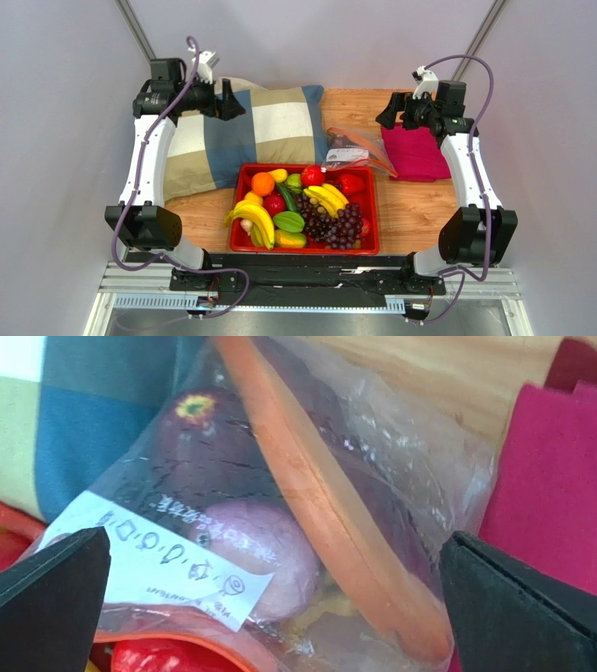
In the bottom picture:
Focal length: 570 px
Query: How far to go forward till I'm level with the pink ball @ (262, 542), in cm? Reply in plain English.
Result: Moving straight along its axis, the tool tip reaches the level of the pink ball @ (262, 542) after 8.2 cm.
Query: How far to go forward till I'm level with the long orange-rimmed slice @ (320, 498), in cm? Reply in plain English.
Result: Moving straight along its axis, the tool tip reaches the level of the long orange-rimmed slice @ (320, 498) after 9.8 cm.
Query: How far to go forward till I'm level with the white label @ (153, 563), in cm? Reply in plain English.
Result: Moving straight along its axis, the tool tip reaches the level of the white label @ (153, 563) after 7.1 cm.
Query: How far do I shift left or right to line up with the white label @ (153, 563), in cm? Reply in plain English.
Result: The lateral offset of the white label @ (153, 563) from the gripper fingertips is 6.2 cm to the left.
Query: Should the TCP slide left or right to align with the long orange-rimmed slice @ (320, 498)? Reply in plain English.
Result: In this image, the long orange-rimmed slice @ (320, 498) sits on the gripper's right.
